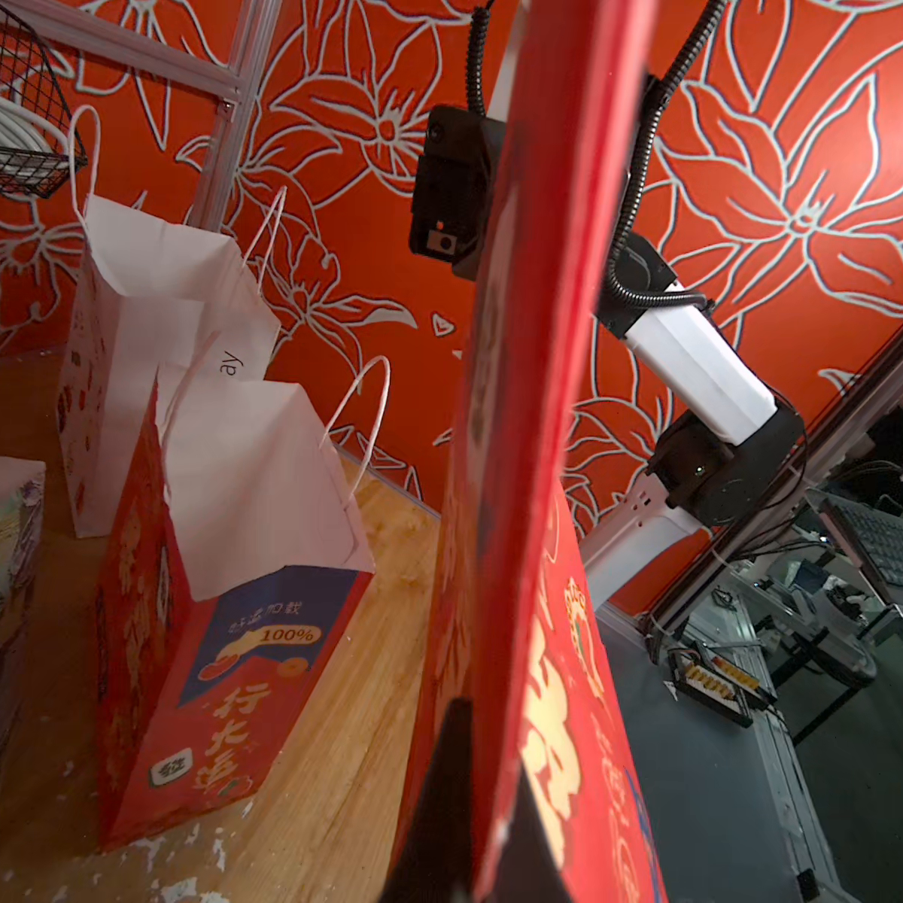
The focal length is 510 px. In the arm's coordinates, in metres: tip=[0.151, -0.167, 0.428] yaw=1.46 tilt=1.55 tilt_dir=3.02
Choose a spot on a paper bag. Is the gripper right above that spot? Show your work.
Paper bag: at (526, 391)
Spot straight below the gripper: below the picture
Offset right in the picture ≈ -0.024 m
Offset up in the picture ≈ -0.004 m
Picture right, in the arm's axes = (cos(yaw), sin(yaw)) = (cos(1.46), sin(1.46)) = (0.111, 0.994)
Picture up, in the arm's axes = (-sin(yaw), cos(yaw)) = (-0.994, 0.111)
Move = offset right × picture right + offset up × picture up = -0.024 × (0.111, 0.994) + (-0.004) × (-0.994, 0.111) = (0.001, -0.024) m
Goal = tip + move = (0.151, -0.167) + (0.001, -0.024) = (0.152, -0.191) m
Distance to move = √(0.001² + (-0.024)²) = 0.024 m
Lined up (within 0.02 m)? 0.024 ≥ 0.02, so no
